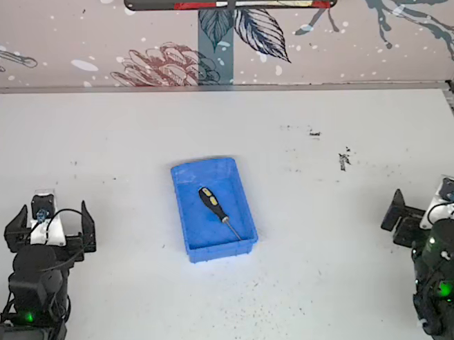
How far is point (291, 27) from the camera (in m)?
1.160
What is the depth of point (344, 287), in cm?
92.6
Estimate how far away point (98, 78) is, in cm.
125.5
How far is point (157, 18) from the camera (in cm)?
113.0
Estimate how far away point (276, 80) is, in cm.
126.2
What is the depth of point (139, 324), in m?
0.879
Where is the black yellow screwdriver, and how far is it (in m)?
(205, 193), 1.010 m
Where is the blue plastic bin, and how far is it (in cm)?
(207, 238), 98.3 cm
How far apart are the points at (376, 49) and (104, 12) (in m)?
0.645
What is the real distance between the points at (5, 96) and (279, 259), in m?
0.775
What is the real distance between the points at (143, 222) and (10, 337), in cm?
44.9
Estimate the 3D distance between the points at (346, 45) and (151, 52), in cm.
46.6
